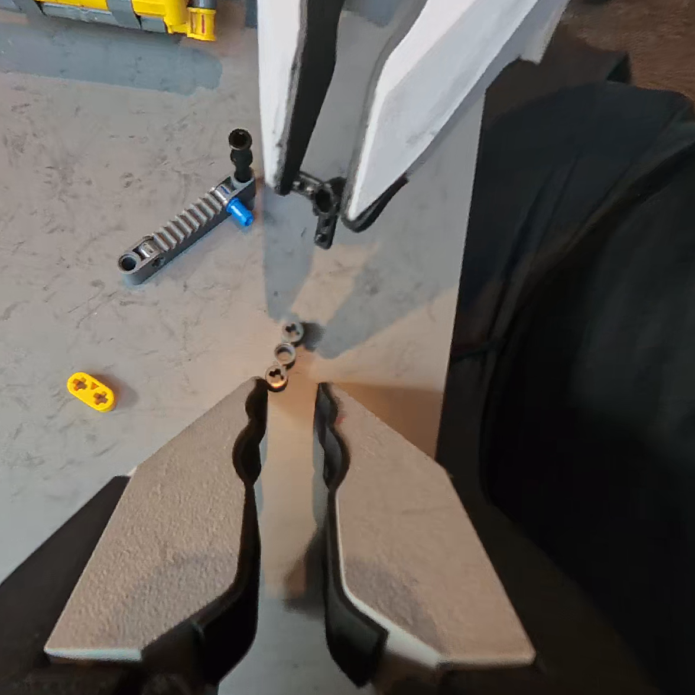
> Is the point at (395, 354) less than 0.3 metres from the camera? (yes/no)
yes
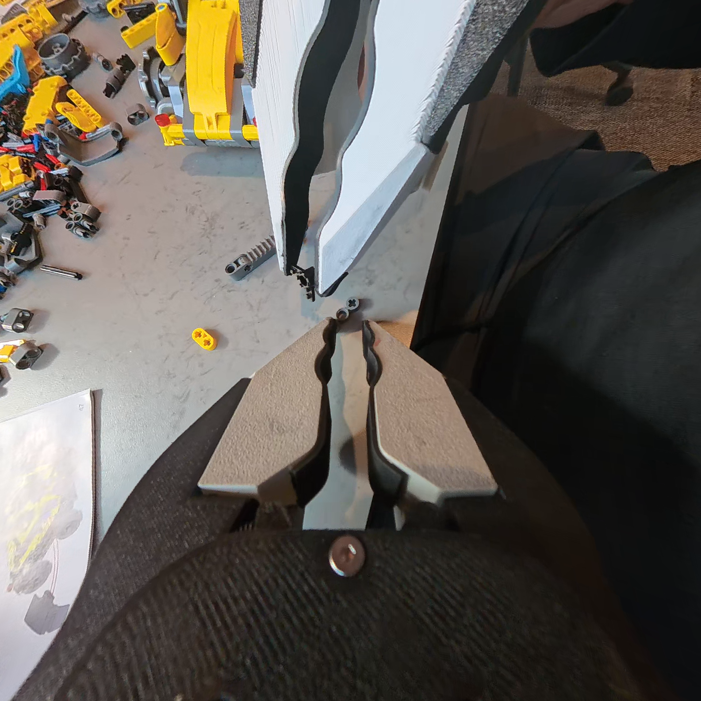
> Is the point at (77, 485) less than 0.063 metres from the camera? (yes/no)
no
